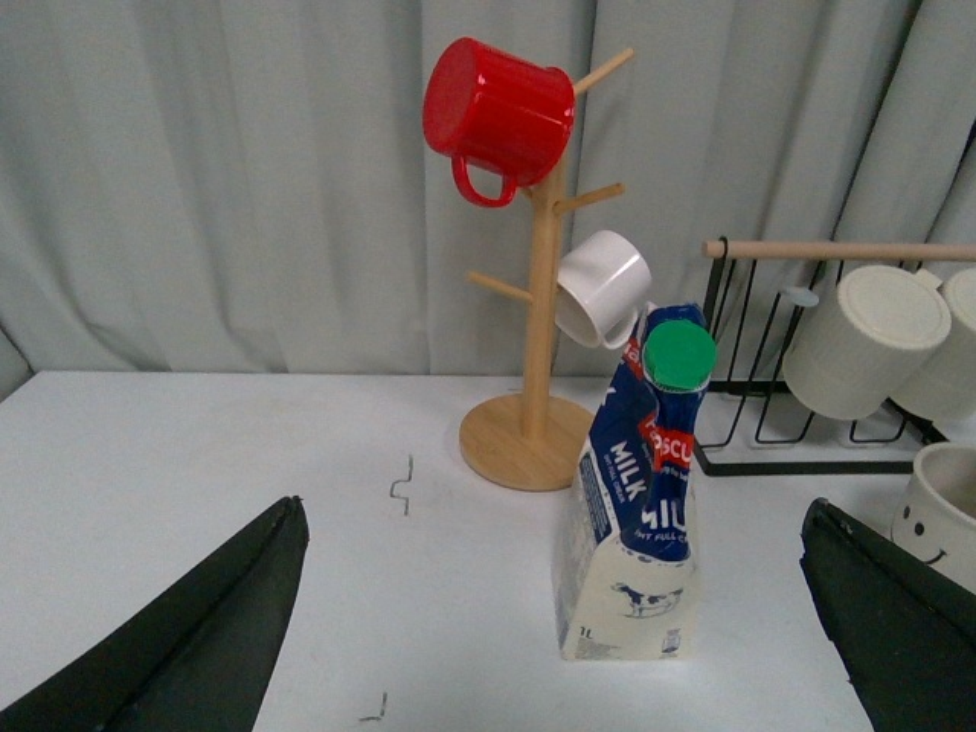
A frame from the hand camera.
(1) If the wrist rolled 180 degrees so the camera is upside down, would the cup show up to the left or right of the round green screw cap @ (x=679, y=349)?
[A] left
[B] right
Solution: B
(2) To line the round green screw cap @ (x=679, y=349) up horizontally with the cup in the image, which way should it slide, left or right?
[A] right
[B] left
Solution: B
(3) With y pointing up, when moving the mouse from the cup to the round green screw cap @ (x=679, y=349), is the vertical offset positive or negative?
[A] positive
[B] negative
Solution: B
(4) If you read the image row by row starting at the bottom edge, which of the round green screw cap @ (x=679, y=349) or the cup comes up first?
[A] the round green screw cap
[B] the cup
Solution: A
